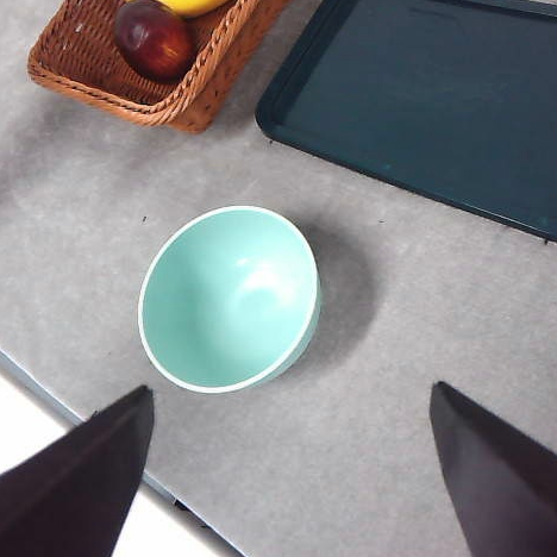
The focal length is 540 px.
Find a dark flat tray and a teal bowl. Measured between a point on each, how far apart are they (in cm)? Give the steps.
Dark flat tray: at (473, 101), depth ≈ 37.4 cm
Teal bowl: at (231, 298), depth ≈ 37.8 cm
Gap in the image plane ≈ 21.7 cm
Depth gap = 37.8 - 37.4 = 0.4 cm
Total distance = √(gap in the image plane² + depth gap²) = √(21.7² + 0.4²) = 21.7 cm
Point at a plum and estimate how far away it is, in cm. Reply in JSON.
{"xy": [154, 38], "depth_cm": 42.6}
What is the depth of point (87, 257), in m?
0.448
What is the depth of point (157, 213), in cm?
44.0
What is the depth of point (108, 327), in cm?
41.5
